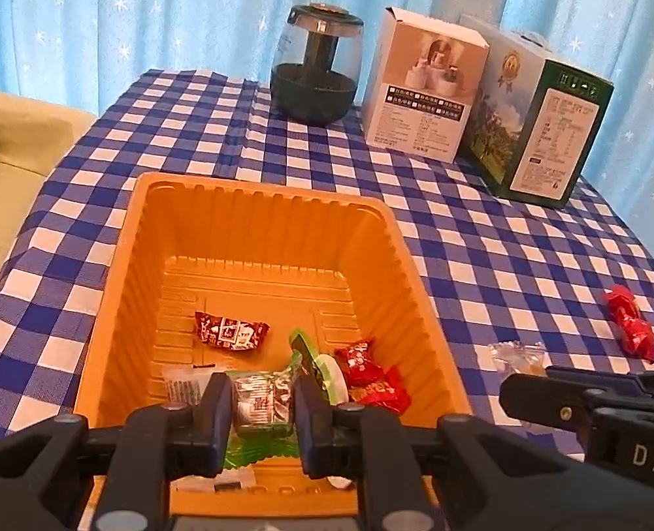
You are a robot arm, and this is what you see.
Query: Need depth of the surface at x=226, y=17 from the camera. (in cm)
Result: 89.8 cm
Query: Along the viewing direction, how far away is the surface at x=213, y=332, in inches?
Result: 12.9 in
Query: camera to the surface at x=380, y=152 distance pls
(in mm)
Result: 657 mm
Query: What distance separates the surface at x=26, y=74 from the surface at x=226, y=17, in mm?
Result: 600 mm
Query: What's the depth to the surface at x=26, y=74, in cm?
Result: 103.9 cm
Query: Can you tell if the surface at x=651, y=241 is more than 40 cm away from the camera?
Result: yes
